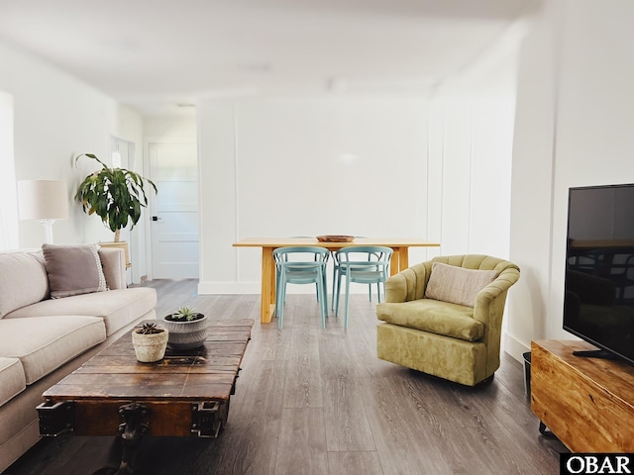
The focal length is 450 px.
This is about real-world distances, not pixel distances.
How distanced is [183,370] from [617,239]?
190cm

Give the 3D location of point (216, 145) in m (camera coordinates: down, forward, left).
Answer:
(-1.22, 5.95, 1.34)

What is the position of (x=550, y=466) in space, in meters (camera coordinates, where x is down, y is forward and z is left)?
(1.01, 1.96, -1.03)

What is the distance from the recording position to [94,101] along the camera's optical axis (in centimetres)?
550

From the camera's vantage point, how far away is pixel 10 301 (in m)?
2.84

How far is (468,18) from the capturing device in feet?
11.1

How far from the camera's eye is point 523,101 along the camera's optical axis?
11.0ft

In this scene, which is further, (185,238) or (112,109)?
(185,238)

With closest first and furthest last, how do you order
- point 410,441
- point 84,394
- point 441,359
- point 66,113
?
point 84,394 < point 410,441 < point 441,359 < point 66,113

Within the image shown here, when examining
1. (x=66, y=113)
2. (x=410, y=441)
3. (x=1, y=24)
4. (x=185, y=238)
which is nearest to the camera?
(x=410, y=441)

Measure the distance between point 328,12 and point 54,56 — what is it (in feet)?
9.04

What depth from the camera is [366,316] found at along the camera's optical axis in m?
4.79

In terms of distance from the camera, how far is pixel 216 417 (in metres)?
1.70

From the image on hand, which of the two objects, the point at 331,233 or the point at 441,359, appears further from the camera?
the point at 331,233

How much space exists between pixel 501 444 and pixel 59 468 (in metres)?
2.01

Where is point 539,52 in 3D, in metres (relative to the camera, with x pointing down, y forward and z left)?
(-1.30, 3.15, -1.57)

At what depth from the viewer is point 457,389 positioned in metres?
2.82

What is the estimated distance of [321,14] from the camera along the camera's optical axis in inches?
131

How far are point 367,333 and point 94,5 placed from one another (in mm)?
3376

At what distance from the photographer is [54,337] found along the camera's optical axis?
233 cm

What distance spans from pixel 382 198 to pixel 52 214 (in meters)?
3.85

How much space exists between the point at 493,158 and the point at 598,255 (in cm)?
436

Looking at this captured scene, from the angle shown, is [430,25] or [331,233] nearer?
[430,25]
